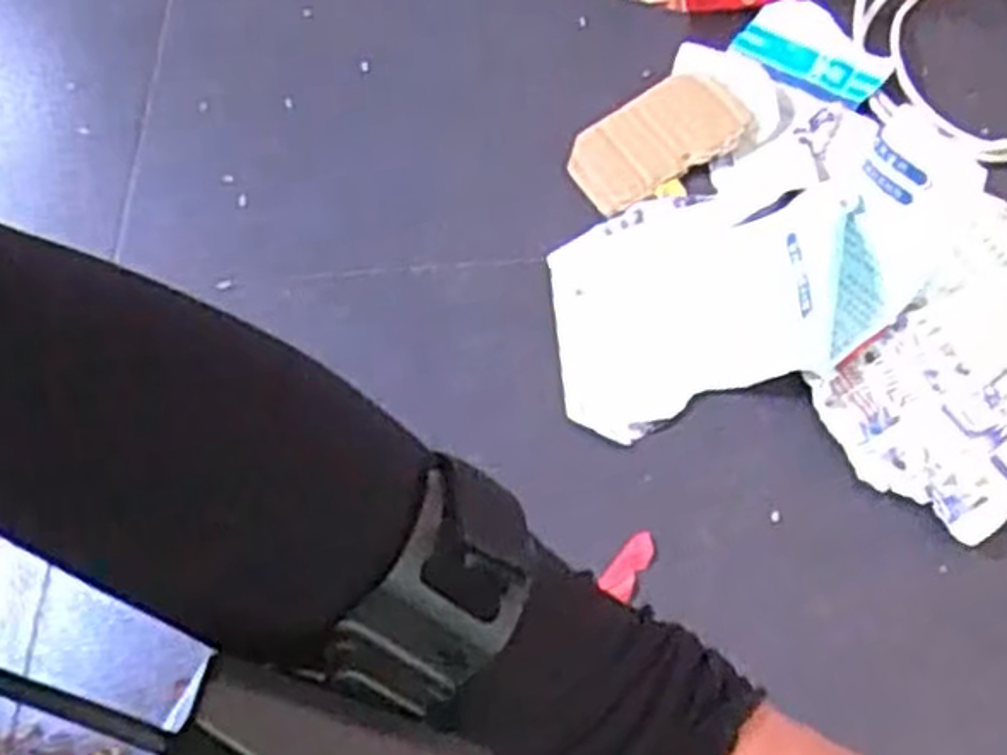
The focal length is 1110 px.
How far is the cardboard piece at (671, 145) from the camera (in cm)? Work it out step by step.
Opposite edges: (575, 185), (734, 95)
True span ≈ 10.2 cm
Apparent span = √((734 − 575)² + (185 − 95)²) = 183 px
Depth = focal length × true span ÷ apparent span = 1110 × 10.2 ÷ 183 = 61.9 cm
